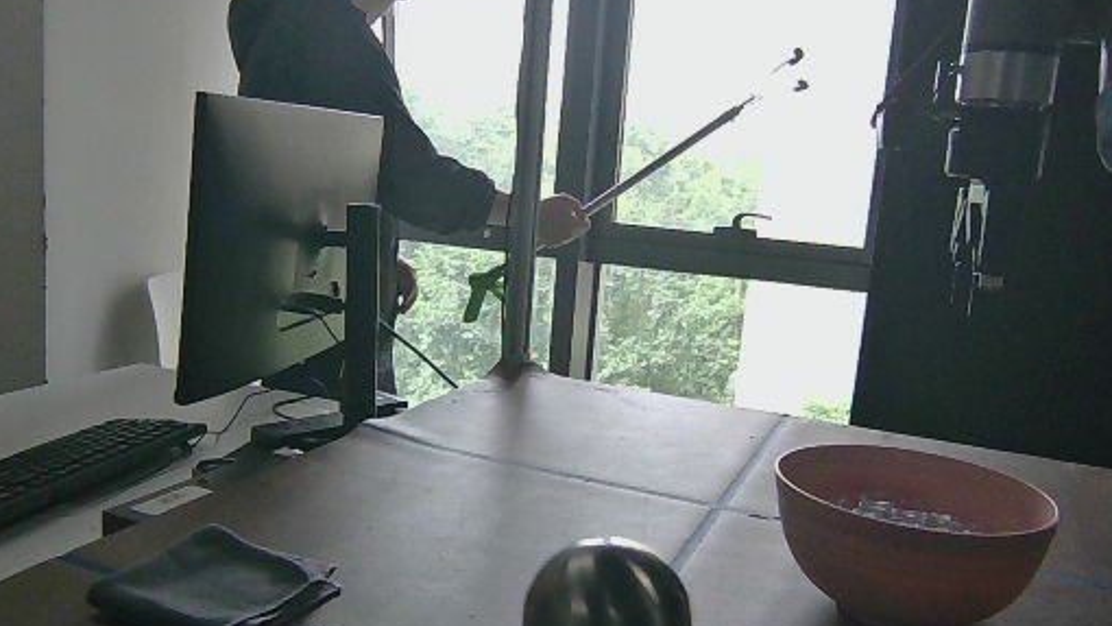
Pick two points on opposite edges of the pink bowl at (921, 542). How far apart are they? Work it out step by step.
Physical size ~ 16.8 cm
Opposite edges: (788, 538), (1049, 538)
Apparent size = 1049 - 788 = 261 px
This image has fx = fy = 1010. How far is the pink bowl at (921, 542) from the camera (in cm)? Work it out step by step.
Distance from the camera = focal length * physical size / apparent size = 1010 * 16.8 / 261 = 65.0 cm
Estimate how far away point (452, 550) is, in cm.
80.6
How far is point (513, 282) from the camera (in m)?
1.435
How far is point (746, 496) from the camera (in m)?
0.984
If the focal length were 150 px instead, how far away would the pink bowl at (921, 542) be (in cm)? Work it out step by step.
Distance from the camera = focal length * physical size / apparent size = 150 * 16.8 / 261 = 9.7 cm
